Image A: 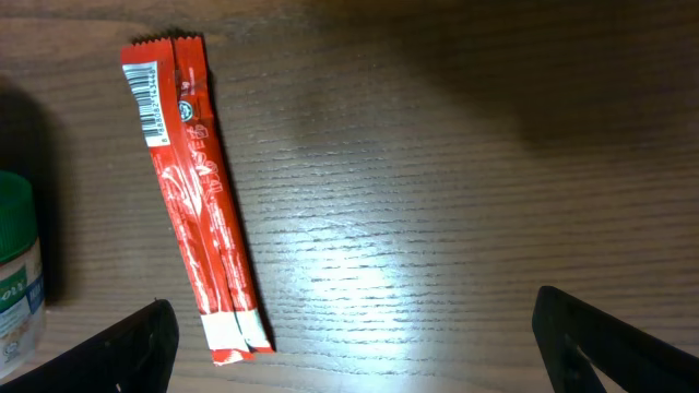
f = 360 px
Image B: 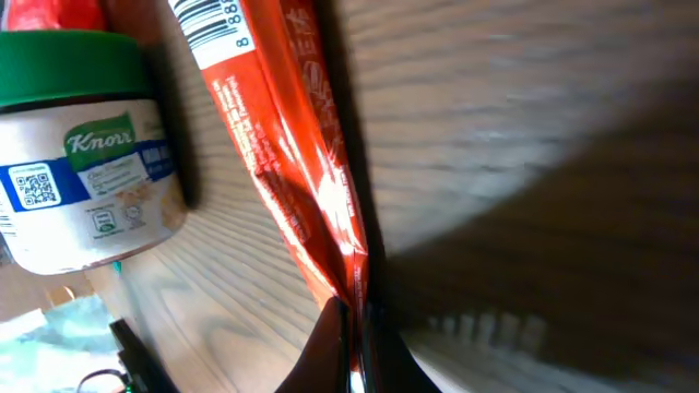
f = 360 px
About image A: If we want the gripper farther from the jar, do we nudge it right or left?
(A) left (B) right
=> (B) right
